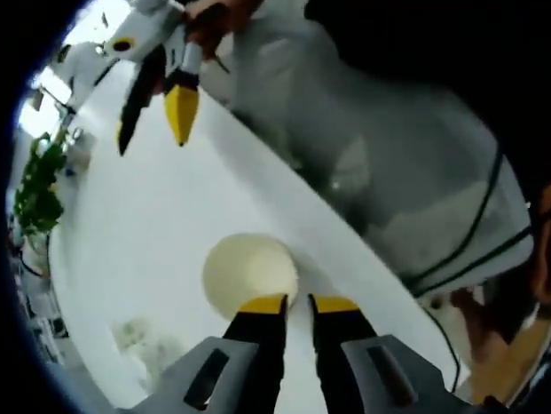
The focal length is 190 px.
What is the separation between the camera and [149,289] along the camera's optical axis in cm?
24.2

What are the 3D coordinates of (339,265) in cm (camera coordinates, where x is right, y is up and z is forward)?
(7.6, -7.0, 21.0)

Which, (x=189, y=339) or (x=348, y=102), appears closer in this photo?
(x=348, y=102)

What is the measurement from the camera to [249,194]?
0.814ft

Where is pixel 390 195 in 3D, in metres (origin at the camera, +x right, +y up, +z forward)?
(0.123, 0.014, 0.175)

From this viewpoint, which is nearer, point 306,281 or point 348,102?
point 348,102

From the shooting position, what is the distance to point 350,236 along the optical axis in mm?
215

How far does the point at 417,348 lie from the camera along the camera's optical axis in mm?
156

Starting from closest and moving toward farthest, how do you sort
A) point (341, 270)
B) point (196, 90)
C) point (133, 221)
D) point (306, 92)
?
point (196, 90) < point (306, 92) < point (341, 270) < point (133, 221)

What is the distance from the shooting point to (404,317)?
0.579 feet

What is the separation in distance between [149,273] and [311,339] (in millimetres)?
267

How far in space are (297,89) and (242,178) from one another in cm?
13.6

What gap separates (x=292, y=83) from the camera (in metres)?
0.187

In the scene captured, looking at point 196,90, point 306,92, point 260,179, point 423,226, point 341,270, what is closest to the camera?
point 196,90

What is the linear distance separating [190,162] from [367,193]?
10.35 inches

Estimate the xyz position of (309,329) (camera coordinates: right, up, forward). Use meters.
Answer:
(0.039, -0.151, 0.197)

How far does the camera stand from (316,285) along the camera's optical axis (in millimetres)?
209

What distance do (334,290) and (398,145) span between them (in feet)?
0.581

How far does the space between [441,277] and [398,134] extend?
6.77 inches

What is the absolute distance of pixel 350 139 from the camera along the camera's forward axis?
18.1 cm

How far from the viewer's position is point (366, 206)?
208 millimetres

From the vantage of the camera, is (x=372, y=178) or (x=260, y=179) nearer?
(x=372, y=178)

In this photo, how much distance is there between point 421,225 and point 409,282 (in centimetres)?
9.5
